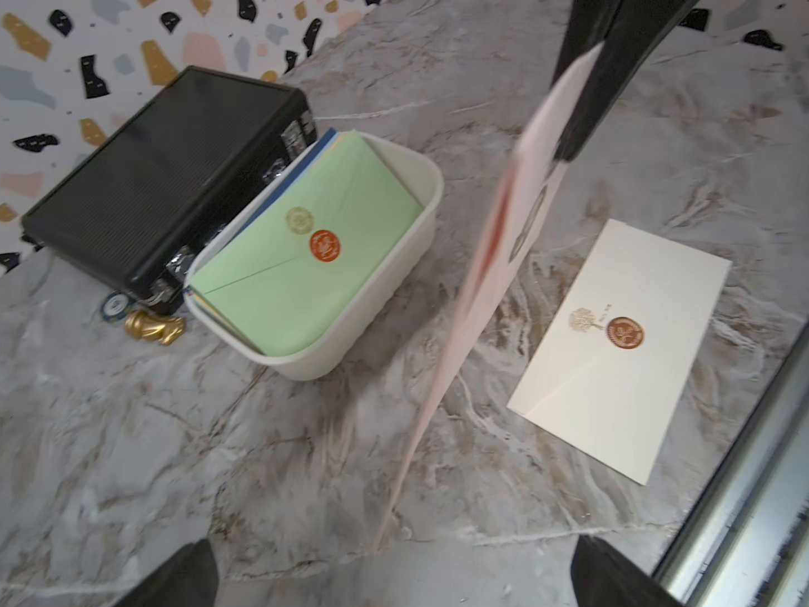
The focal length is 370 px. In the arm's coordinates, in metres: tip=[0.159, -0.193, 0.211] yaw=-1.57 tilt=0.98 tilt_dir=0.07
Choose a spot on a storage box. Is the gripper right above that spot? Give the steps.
Storage box: pixel (415, 243)
Going straight down, the gripper lands at: (423, 568)
Error right in the image ≈ 0.004 m
Error up in the image ≈ 0.246 m
Image right, in the arm's axes = (cos(yaw), sin(yaw)) = (cos(-1.57), sin(-1.57)) = (0.001, -1.000)
Image up, in the arm's axes = (-sin(yaw), cos(yaw)) = (1.000, 0.001)
Move = error right * image right + error up * image up = 0.004 * (0.001, -1.000) + 0.246 * (1.000, 0.001) = (0.246, -0.004) m
New position = tip + move = (0.159, -0.193) + (0.246, -0.004) = (0.405, -0.197) m
Length of the move = sqrt(0.246^2 + (-0.004)^2) = 0.246 m
Lined up (within 0.02 m)? 0.246 >= 0.02, so no
